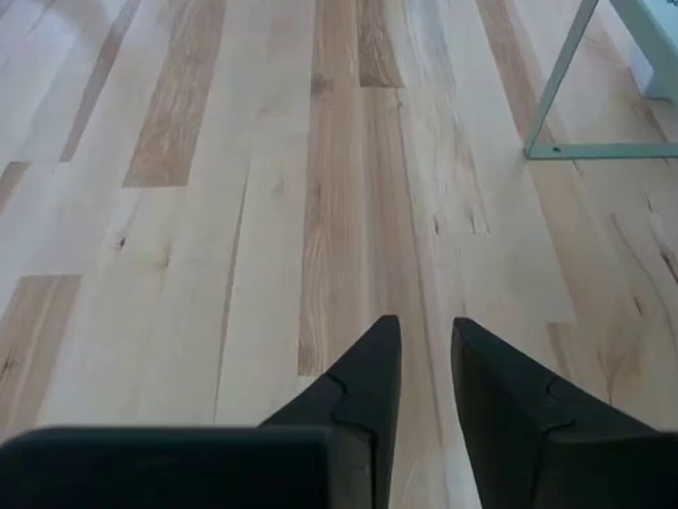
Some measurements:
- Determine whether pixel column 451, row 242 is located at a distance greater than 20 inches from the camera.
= No
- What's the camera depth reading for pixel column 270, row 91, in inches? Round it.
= 16
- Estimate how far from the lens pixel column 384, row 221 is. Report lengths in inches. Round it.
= 13
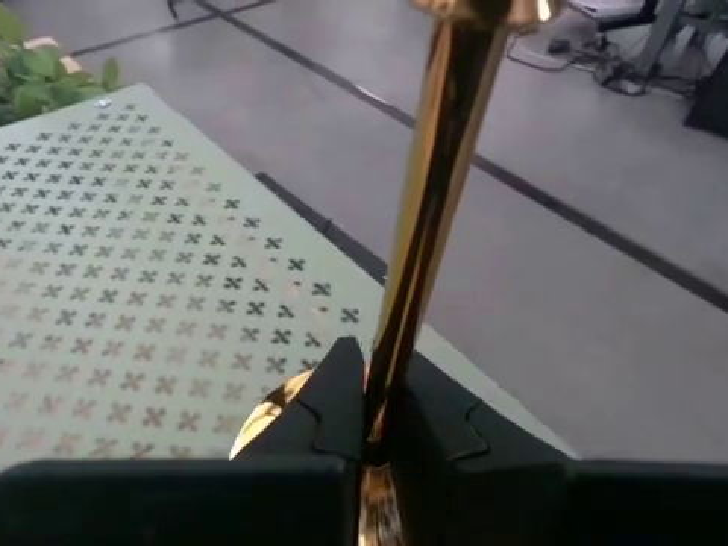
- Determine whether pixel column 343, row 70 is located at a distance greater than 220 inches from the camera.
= No
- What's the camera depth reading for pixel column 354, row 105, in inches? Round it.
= 83
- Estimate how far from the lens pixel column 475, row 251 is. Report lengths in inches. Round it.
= 59
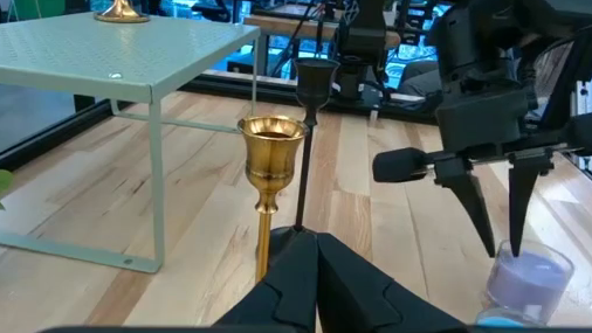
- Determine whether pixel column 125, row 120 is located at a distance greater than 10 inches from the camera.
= Yes
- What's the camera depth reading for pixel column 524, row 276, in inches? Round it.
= 12
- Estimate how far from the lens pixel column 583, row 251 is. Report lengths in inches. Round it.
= 16
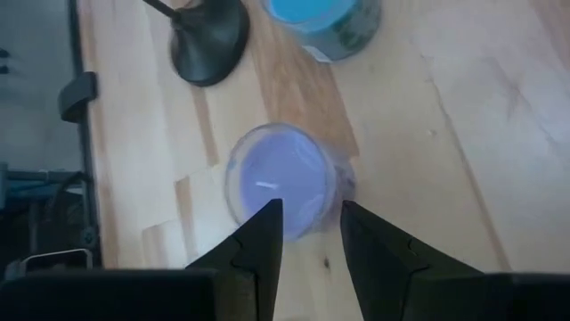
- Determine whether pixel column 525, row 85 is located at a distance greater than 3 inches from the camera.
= Yes
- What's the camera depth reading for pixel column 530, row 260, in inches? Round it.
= 4
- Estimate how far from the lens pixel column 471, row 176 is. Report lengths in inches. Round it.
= 5
